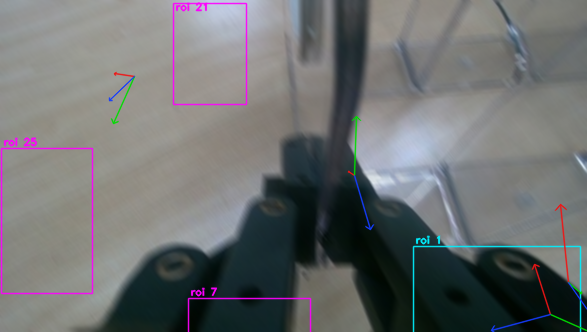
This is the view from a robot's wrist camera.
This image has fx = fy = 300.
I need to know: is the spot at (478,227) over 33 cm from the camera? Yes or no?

No

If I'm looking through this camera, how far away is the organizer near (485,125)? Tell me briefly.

I'd estimate 18.4 cm.

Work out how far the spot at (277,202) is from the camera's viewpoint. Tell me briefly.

It's about 8.1 cm away.

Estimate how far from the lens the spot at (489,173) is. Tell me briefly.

Around 17.0 cm.

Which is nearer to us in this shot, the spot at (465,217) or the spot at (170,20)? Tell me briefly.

It looks like the spot at (465,217) is nearer.

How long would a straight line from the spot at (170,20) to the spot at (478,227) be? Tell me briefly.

25.4 cm or so.

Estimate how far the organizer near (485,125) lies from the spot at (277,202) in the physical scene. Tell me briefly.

The distance is about 16.4 cm.

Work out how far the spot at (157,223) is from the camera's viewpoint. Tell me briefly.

Roughly 16.2 cm.

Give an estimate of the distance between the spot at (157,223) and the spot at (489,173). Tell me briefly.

18.7 cm or so.

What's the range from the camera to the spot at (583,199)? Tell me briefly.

16.2 cm.

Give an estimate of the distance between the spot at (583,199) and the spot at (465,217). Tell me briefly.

Looks like 6.6 cm.

